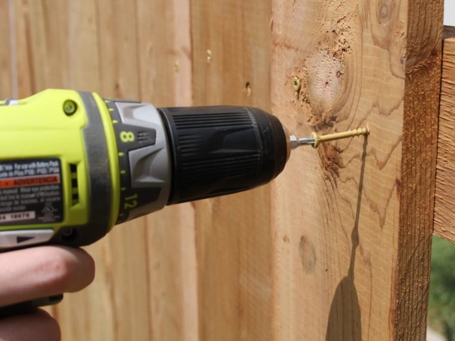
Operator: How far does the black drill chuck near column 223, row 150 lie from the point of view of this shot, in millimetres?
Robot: Looks like 444 mm.
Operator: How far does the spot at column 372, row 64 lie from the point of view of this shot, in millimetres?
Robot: Looks like 423 mm.
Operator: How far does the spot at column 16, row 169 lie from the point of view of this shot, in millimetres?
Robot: Looks like 423 mm.
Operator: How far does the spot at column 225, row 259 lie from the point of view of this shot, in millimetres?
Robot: Looks like 599 mm.
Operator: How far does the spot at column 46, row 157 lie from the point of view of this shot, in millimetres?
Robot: Looks like 425 mm.
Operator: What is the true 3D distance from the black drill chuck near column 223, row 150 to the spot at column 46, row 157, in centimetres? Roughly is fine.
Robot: Somewhere around 8 cm.
